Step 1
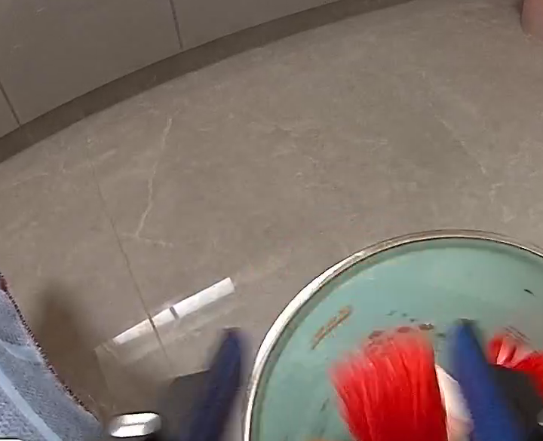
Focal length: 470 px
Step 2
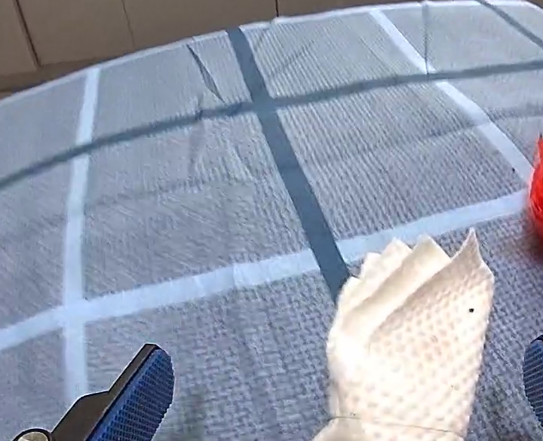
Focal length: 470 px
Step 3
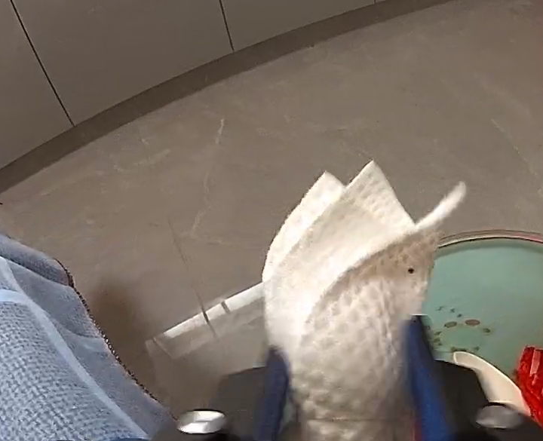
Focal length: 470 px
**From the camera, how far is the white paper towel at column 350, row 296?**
~111 mm

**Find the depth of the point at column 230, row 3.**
~984 mm

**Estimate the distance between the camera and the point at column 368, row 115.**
~964 mm

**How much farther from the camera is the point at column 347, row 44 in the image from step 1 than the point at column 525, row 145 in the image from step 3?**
307 mm

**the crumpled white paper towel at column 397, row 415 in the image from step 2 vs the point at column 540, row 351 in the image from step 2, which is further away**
the crumpled white paper towel at column 397, row 415 in the image from step 2

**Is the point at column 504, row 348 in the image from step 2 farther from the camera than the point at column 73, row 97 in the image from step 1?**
nope

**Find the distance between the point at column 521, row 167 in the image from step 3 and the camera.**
~792 mm

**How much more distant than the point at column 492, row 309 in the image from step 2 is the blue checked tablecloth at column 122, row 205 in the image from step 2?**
~55 mm

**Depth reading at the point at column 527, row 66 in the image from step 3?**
~980 mm

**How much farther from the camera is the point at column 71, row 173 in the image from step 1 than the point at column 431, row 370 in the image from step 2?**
821 mm

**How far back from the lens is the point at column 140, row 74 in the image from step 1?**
~1045 mm

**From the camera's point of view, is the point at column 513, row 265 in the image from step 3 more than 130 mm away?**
yep

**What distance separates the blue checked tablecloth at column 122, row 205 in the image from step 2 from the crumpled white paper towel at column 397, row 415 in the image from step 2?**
~152 mm

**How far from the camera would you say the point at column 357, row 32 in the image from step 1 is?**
~1166 mm

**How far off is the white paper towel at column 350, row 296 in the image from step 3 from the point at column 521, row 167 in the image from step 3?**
~827 mm

